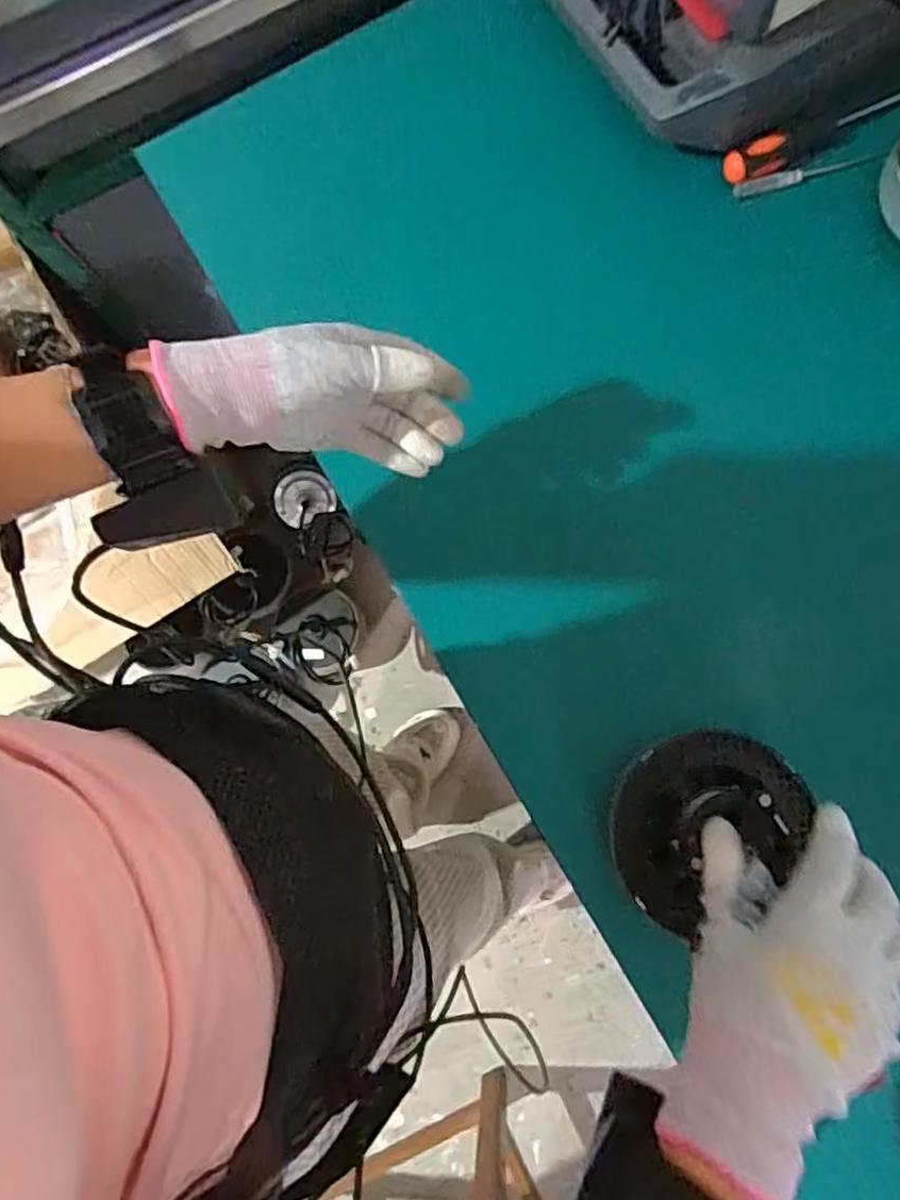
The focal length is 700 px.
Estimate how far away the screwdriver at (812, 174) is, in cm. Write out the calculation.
Opposite edges: (732, 194), (877, 154)
True size parallel to the image plane ≈ 12.0 cm
Apparent size = √((877 - 732)² + (194 - 154)²) = 150 px
Distance = focal length · true size / apparent size = 700 · 12.0 / 150 = 56.0 cm
